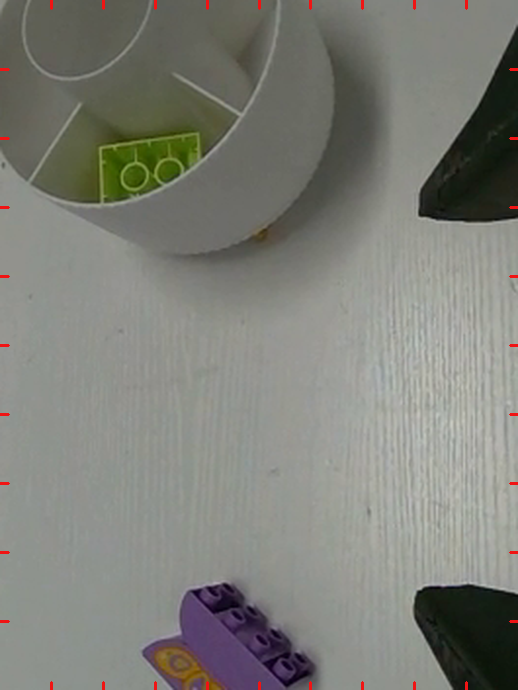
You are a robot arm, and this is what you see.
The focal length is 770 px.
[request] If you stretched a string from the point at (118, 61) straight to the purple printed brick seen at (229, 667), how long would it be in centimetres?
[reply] around 25.4 centimeters
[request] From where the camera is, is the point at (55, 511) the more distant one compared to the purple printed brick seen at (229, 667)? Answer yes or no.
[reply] yes
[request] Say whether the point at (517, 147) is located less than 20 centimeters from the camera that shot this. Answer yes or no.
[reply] yes
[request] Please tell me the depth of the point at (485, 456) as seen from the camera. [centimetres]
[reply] around 33.4 centimeters
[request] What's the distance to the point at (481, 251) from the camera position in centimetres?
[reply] around 35.3 centimeters
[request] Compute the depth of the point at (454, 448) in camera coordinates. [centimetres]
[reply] around 34.1 centimeters
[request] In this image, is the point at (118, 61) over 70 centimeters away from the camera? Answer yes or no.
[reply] no
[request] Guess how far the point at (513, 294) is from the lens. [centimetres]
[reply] around 34.3 centimeters
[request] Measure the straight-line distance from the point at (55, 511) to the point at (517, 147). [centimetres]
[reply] around 37.7 centimeters
